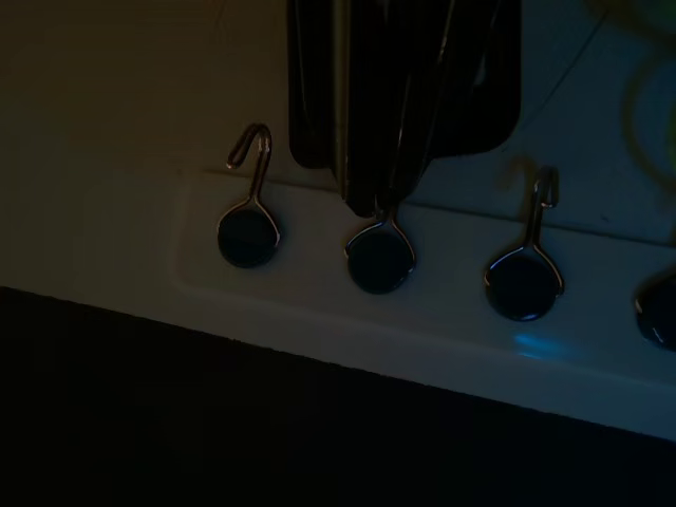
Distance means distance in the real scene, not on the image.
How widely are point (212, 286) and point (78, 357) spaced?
6.3 cm

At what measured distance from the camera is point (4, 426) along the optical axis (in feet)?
0.54

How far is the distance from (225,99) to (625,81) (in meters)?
0.12

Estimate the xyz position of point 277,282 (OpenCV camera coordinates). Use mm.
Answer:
(-21, 7, 143)

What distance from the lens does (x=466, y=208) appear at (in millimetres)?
129

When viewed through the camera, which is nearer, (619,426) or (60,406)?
(619,426)

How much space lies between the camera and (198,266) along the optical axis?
0.15 metres

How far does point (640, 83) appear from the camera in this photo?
0.379ft

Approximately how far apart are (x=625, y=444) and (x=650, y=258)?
2.28 inches

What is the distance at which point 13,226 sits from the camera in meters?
0.16

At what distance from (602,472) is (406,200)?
0.11 meters

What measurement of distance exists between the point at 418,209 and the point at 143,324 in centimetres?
10.7

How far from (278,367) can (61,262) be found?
0.09 metres

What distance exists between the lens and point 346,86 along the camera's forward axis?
6.9 centimetres

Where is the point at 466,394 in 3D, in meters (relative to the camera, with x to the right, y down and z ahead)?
(0.041, 0.044, 0.136)

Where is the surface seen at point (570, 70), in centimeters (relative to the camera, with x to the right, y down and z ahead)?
(6.6, -5.4, 11.9)

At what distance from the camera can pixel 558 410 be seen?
0.429 feet

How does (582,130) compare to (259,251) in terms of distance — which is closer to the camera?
(582,130)

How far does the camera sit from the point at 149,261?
15.1 centimetres

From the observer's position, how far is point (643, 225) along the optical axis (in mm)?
119

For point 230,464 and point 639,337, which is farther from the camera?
point 230,464
